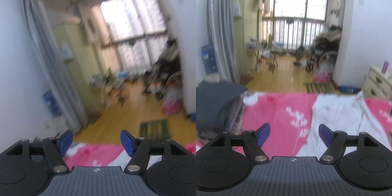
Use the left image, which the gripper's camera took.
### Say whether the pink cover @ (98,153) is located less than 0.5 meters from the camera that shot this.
No.

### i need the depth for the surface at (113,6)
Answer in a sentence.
The range from the camera to the surface at (113,6) is 2.36 meters.

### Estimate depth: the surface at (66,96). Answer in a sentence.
The scene depth at the surface at (66,96) is 1.67 meters.

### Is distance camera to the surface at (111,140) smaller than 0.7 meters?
No.

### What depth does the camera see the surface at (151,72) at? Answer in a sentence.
From the viewpoint of this photo, the surface at (151,72) is 1.85 meters away.

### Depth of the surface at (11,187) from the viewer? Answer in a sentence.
The depth of the surface at (11,187) is 0.03 meters.

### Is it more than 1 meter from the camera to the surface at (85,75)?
Yes.

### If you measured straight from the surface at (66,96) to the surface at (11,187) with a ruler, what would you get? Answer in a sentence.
distance from the surface at (66,96) to the surface at (11,187) is roughly 1.68 meters

